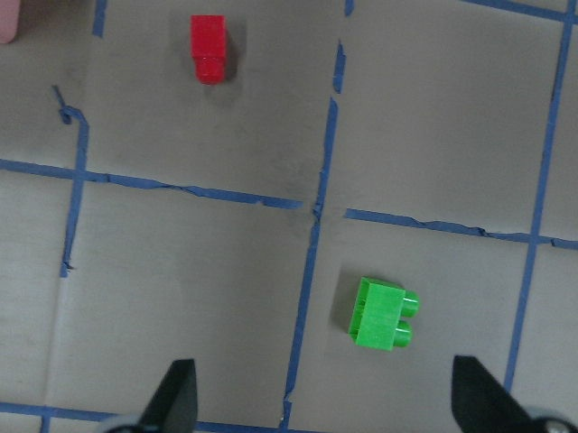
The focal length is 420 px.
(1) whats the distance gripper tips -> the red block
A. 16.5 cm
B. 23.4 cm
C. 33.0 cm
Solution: C
